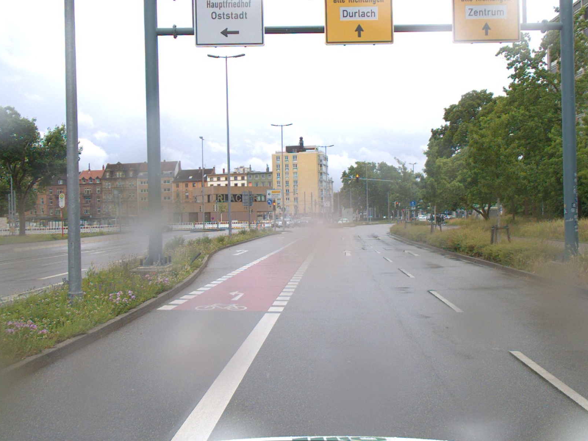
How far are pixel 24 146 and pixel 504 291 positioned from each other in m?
47.9

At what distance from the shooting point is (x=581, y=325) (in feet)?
28.1

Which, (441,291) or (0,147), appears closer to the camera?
(441,291)

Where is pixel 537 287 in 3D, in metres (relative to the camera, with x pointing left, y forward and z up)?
(-5.40, 13.03, -1.43)

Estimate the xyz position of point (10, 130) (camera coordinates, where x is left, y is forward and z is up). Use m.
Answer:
(23.71, 50.10, 7.19)

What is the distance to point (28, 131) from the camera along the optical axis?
171ft

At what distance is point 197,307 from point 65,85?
4.15 metres

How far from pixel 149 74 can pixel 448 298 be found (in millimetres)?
8945

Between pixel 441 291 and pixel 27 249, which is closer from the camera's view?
pixel 441 291

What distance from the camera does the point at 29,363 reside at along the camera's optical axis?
6004mm

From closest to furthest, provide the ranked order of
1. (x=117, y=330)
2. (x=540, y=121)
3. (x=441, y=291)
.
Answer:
(x=117, y=330)
(x=441, y=291)
(x=540, y=121)

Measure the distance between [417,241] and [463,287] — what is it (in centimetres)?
2595

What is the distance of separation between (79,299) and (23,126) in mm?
46308

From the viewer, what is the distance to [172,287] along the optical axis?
12161mm

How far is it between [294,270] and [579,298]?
854 cm

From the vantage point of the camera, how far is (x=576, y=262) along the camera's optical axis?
13.3m

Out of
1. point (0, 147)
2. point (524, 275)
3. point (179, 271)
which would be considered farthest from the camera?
point (0, 147)

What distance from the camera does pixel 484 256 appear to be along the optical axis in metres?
21.2

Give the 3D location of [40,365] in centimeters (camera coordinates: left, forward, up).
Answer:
(255, 605, -139)

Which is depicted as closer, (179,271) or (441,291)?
(441,291)

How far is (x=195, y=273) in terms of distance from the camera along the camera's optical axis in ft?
52.3

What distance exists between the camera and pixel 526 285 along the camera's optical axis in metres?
13.7

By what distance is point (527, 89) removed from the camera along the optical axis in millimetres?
46813
